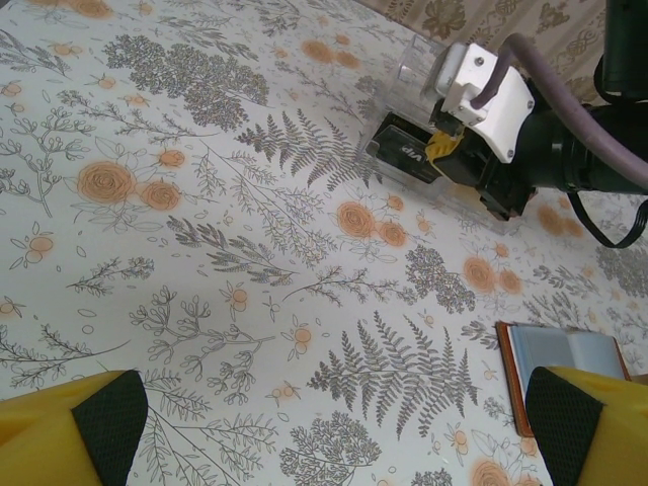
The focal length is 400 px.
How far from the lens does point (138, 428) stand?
3.66 inches

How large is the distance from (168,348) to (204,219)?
10.7cm

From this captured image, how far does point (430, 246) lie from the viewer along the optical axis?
406 millimetres

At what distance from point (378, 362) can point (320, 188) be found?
0.170 m

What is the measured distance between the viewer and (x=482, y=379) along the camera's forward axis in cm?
35.5

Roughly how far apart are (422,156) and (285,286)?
0.201 m

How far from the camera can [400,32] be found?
22.86 inches

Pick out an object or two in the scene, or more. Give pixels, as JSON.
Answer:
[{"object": "clear box", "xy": [405, 142]}]

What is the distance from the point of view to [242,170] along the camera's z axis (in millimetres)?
359

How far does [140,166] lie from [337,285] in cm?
19.1

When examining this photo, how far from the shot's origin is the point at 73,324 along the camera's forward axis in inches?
9.93

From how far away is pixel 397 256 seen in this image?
0.382 meters

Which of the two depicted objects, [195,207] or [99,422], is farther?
[195,207]

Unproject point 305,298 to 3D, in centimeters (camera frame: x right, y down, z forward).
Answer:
(-1.8, 4.5, 32.5)

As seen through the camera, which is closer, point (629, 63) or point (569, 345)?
point (629, 63)

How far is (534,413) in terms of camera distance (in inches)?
3.61

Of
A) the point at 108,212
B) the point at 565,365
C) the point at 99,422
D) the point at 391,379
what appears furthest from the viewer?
the point at 565,365

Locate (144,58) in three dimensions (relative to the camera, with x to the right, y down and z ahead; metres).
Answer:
(-0.176, -0.178, 0.374)
